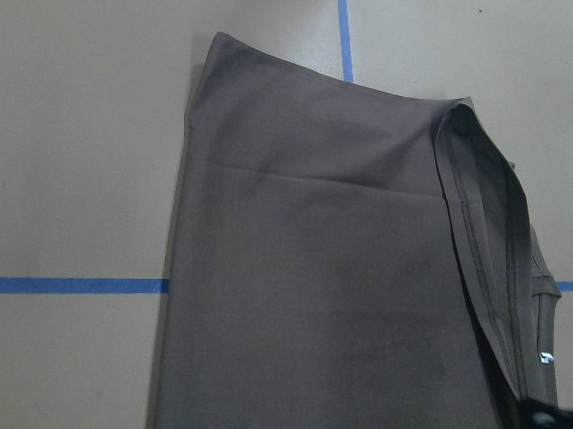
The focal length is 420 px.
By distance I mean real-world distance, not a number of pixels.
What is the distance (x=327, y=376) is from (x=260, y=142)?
7.49 inches

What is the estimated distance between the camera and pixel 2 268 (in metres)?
0.260

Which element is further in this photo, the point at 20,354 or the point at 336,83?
the point at 336,83

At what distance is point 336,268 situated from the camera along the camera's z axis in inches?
13.29

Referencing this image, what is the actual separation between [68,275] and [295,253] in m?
0.160

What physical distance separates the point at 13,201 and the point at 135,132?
93 mm

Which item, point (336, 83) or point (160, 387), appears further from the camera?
point (336, 83)

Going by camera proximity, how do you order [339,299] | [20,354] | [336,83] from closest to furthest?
[20,354]
[339,299]
[336,83]

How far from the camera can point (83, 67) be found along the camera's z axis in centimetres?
31.2

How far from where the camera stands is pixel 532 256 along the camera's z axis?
41.7 centimetres

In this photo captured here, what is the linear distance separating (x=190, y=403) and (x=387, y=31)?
38.6 centimetres

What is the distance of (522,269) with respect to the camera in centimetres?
39.6

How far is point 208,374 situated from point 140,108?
0.201 metres

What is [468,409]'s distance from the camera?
0.344 metres

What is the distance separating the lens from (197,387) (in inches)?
10.98

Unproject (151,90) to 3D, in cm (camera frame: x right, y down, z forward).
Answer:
(-10.4, -9.6, 32.6)

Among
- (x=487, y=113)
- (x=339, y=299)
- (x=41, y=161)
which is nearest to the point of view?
(x=41, y=161)

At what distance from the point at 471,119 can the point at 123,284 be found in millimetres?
351

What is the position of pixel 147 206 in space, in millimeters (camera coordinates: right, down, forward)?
(-100, -6, 301)

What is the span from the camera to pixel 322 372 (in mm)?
311

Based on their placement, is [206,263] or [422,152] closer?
[206,263]

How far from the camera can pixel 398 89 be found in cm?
41.6

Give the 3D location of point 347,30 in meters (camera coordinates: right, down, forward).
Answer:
(0.060, -0.181, 0.411)
